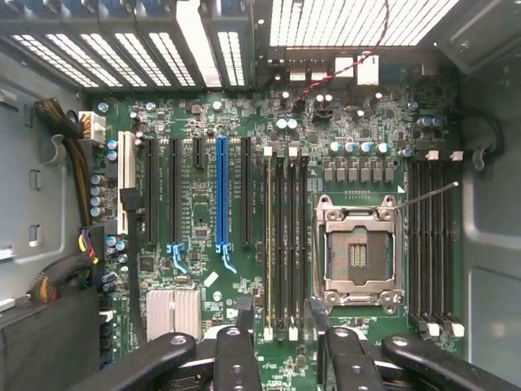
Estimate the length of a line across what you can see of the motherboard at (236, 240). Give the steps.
Actual size: about 30.7 cm
Edge pixels: (106, 248), (460, 227)
Size in pixels = sqrt((460 - 106)^2 + (248 - 227)^2) = 355 px
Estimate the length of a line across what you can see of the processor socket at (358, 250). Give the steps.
Actual size: about 8.3 cm
Edge pixels: (357, 207), (361, 305)
Size in pixels = sqrt((361 - 357)^2 + (305 - 207)^2) = 98 px
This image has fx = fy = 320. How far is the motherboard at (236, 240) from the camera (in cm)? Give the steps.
Distance from the camera = focal length * actual size / size in pixels = 320 * 30.7 / 355 = 27.7 cm
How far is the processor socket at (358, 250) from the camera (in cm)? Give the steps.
Distance from the camera = focal length * actual size / size in pixels = 320 * 8.3 / 98 = 27.1 cm
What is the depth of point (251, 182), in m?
0.275
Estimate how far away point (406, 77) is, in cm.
27.7
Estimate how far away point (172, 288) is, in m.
0.276
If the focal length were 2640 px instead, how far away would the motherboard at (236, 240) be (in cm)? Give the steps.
Distance from the camera = focal length * actual size / size in pixels = 2640 * 30.7 / 355 = 228.3 cm
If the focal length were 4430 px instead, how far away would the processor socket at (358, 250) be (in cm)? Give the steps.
Distance from the camera = focal length * actual size / size in pixels = 4430 * 8.3 / 98 = 375.2 cm
